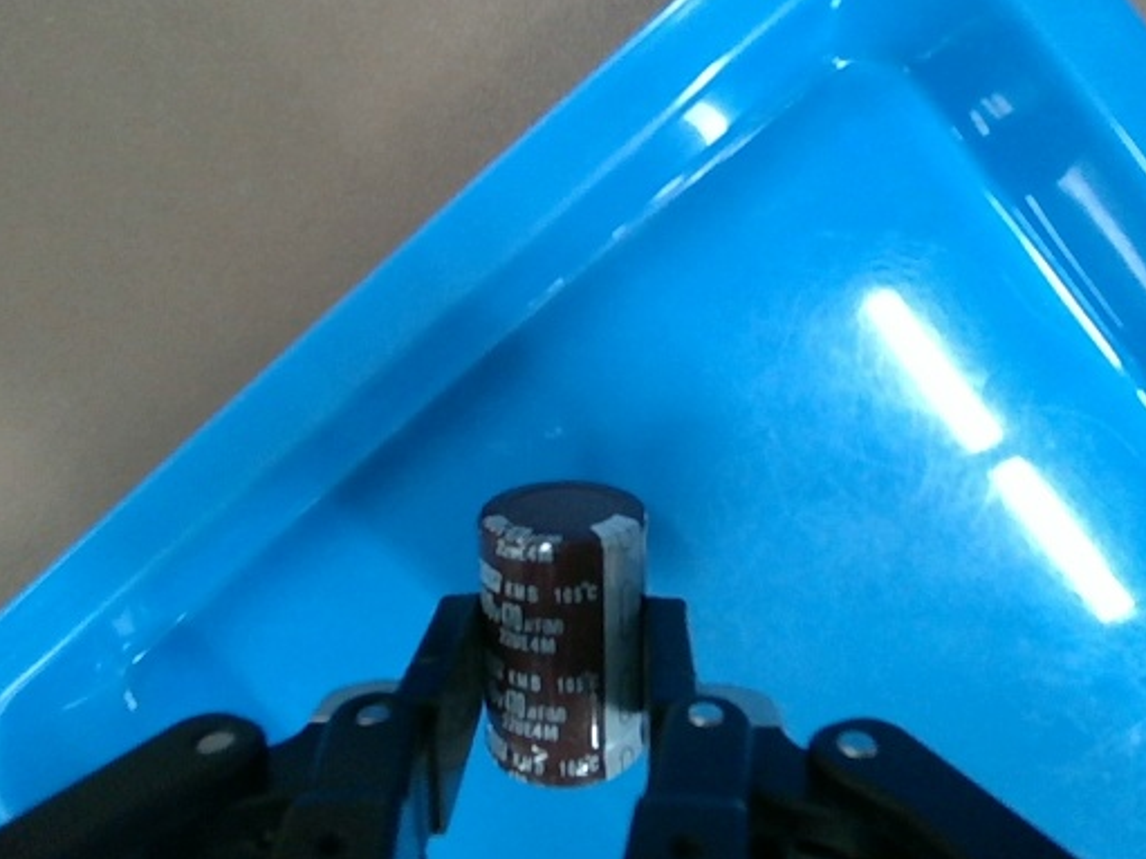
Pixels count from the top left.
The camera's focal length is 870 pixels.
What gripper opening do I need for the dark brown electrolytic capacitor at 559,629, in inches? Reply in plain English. Edge to edge, the dark brown electrolytic capacitor at 559,629 spans 1.0 in.
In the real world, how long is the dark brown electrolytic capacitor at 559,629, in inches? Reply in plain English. Measured along its longest side, the dark brown electrolytic capacitor at 559,629 is about 2.0 in.
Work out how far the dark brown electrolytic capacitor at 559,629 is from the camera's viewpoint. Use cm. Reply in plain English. From the viewpoint of this photo, the dark brown electrolytic capacitor at 559,629 is 13.9 cm away.
